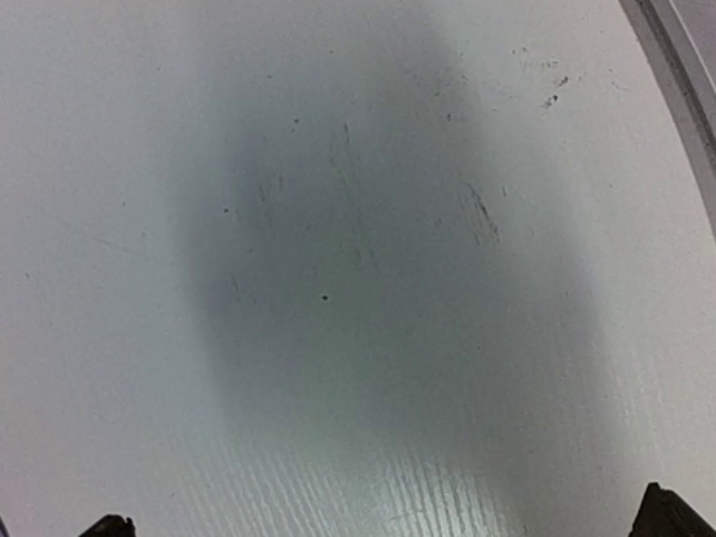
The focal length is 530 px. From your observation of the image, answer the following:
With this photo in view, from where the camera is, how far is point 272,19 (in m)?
0.21

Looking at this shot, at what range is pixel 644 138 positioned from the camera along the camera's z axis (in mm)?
191

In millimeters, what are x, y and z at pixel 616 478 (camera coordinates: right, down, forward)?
(104, 85, 186)

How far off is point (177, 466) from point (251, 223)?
10.8cm

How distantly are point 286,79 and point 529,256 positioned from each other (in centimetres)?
12.1

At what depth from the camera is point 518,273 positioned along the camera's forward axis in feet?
0.64

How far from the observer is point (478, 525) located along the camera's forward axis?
19.2cm

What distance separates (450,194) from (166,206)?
0.384ft

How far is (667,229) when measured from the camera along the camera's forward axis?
0.618 ft

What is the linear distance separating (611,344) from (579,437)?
3.9cm

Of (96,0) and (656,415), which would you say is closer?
(656,415)

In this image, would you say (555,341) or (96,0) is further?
(96,0)

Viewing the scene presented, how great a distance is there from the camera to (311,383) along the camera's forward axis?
0.666ft

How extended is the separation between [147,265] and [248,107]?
78 mm

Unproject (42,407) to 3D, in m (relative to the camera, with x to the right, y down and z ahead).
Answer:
(-0.151, 0.066, 0.218)

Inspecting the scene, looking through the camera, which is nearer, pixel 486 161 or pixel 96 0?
pixel 486 161

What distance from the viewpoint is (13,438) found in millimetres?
220

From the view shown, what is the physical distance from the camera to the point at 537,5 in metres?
0.20

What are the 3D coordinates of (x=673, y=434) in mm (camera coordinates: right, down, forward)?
(129, 67, 184)

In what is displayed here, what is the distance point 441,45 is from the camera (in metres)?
0.20

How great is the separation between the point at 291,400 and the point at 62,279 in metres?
0.12
